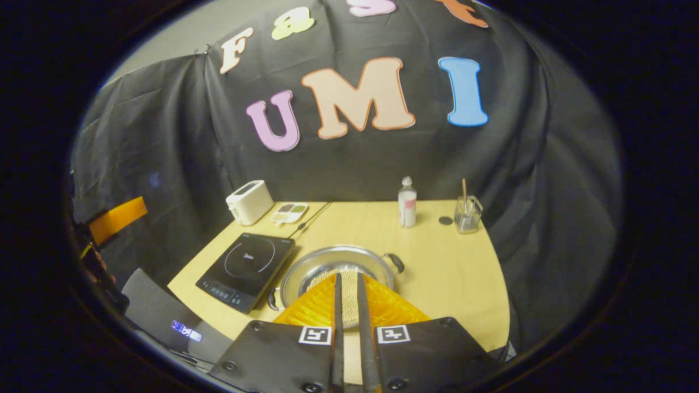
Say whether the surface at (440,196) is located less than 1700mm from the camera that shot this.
Yes
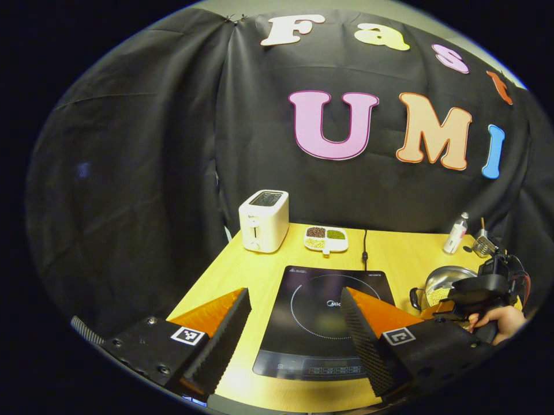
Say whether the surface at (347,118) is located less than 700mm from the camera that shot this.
Yes
